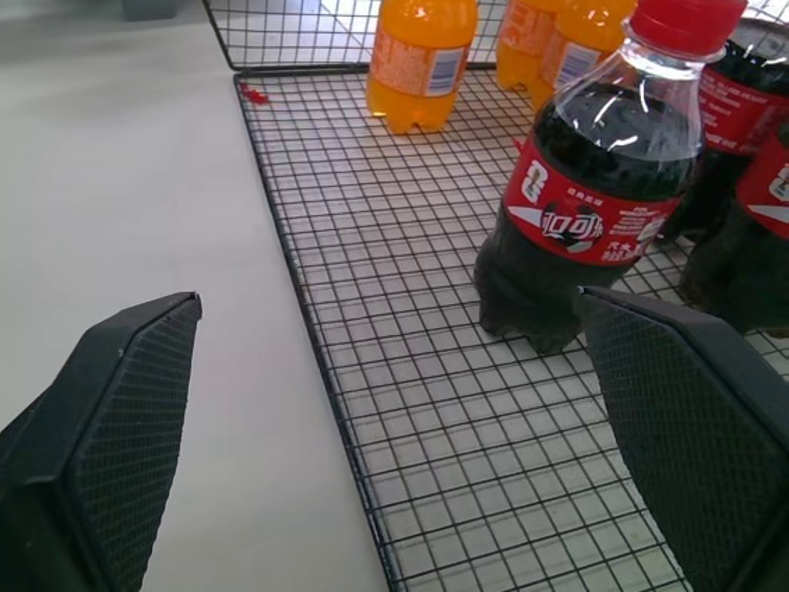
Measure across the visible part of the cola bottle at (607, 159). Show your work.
True span ≈ 5.9 cm
Edges: (532, 125), (684, 194)
Span in the image = √((684 − 532)² + (194 − 125)²) = 167 px
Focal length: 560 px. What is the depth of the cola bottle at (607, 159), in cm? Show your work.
Distance = focal length × true span ÷ span in the image = 560 × 5.9 ÷ 167 = 19.8 cm
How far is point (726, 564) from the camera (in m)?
0.064
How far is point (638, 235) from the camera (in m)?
0.204
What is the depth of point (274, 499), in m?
0.199
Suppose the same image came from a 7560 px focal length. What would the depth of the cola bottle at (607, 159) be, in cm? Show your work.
Distance = focal length × true span ÷ span in the image = 7560 × 5.9 ÷ 167 = 267.1 cm
